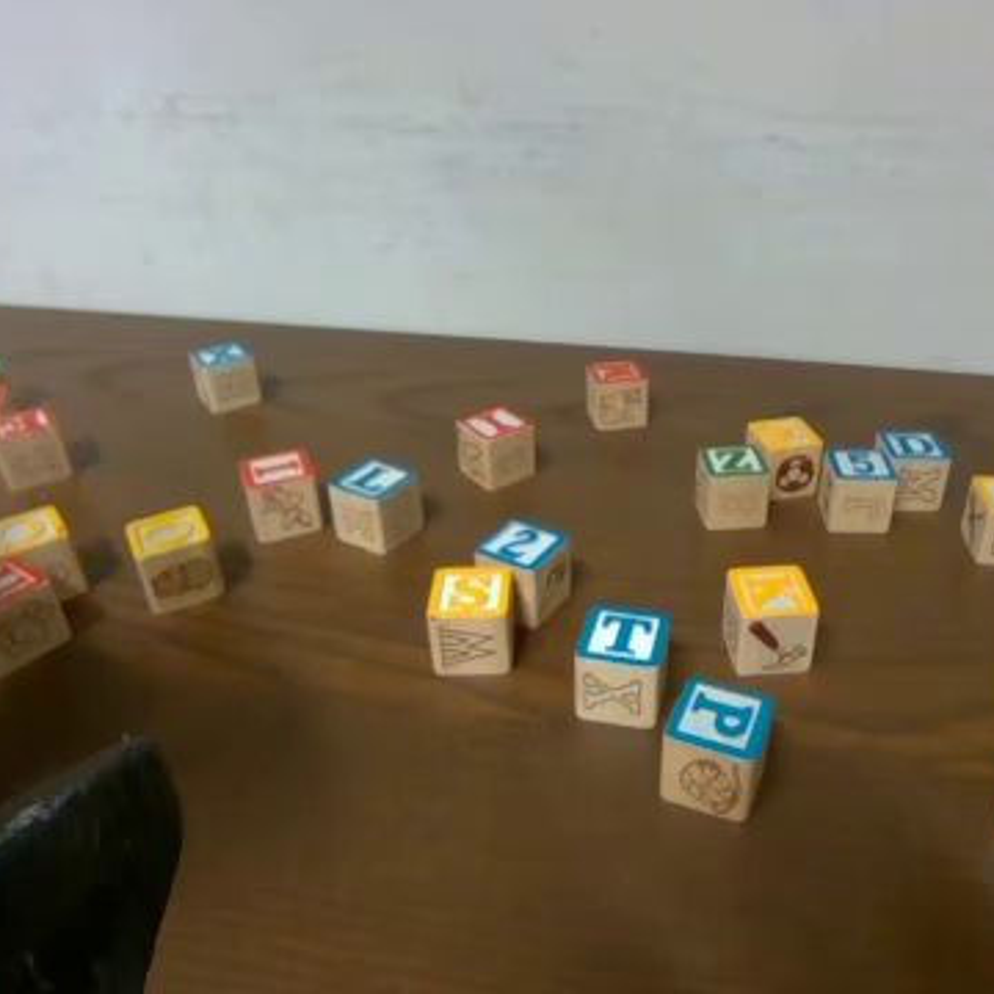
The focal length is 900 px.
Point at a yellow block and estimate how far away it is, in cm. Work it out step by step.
Pixel: (473, 589)
Edge pixels: (432, 592), (512, 592)
Apparent size = 512 − 432 = 80 px
Real size ≈ 3.1 cm
Depth = focal length × real size ÷ apparent size = 900 × 3.1 ÷ 80 = 34.9 cm
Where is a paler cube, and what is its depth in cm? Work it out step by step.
Pixel: (774, 608)
Edge pixels: (771, 567), (771, 672)
Apparent size = 672 − 567 = 105 px
Real size ≈ 4.1 cm
Depth = focal length × real size ÷ apparent size = 900 × 4.1 ÷ 105 = 35.1 cm
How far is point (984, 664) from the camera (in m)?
0.36
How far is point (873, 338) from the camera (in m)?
0.60
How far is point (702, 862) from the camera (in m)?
0.28
